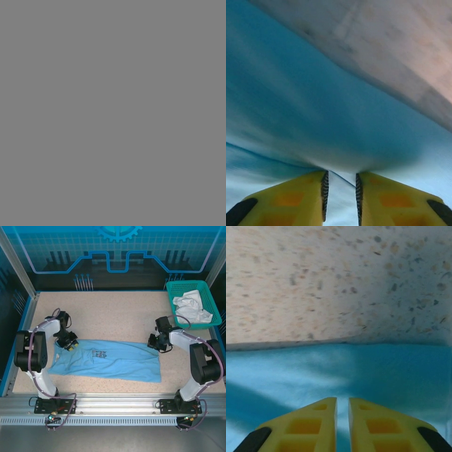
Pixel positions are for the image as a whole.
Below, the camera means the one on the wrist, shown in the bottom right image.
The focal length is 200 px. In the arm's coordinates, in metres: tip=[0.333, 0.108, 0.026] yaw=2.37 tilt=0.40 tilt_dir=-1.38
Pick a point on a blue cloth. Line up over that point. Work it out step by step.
Blue cloth: pixel (329, 366)
Spot straight below the gripper: (350, 393)
Gap right in the picture ≈ -0.011 m
Gap up in the picture ≈ 0.014 m
Picture right, in the arm's axes = (cos(yaw), sin(yaw)) = (cos(2.37), sin(2.37)) = (-0.717, 0.697)
Picture up, in the arm's axes = (-sin(yaw), cos(yaw)) = (-0.697, -0.717)
Move = gap right × picture right + gap up × picture up = -0.011 × (-0.717, 0.697) + 0.014 × (-0.697, -0.717) = (-0.002, -0.018) m
Goal = tip + move = (0.333, 0.108) + (-0.002, -0.018) = (0.331, 0.090) m
Distance to move = √((-0.002)² + (-0.018)²) = 0.018 m
Lined up to begin with (within 0.02 m)? 0.018 < 0.02, so yes
